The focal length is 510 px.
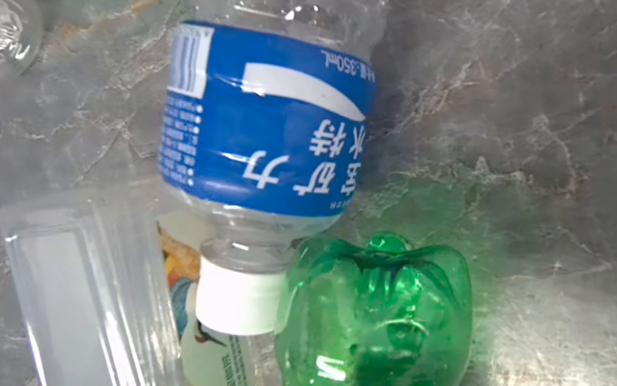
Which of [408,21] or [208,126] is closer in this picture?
[208,126]

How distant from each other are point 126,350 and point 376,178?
3.85 inches

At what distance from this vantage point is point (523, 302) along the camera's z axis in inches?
6.59

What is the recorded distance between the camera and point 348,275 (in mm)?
150

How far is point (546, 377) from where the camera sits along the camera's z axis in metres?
0.165

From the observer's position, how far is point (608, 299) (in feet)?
0.501

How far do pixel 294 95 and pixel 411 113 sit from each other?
0.057 meters

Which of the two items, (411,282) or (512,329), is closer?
(411,282)

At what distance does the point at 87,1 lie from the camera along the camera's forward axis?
0.874ft

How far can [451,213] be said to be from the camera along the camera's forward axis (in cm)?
17.9

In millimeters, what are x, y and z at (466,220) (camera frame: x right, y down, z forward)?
(58, 9, 176)

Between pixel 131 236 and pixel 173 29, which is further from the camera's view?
pixel 173 29

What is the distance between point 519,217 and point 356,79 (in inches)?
2.85

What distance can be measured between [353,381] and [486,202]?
0.074 meters

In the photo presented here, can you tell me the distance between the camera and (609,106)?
149 mm

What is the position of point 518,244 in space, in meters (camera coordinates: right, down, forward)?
(0.074, 0.017, 0.167)

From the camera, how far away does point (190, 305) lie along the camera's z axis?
7.50 inches

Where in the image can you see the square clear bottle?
[98,330]
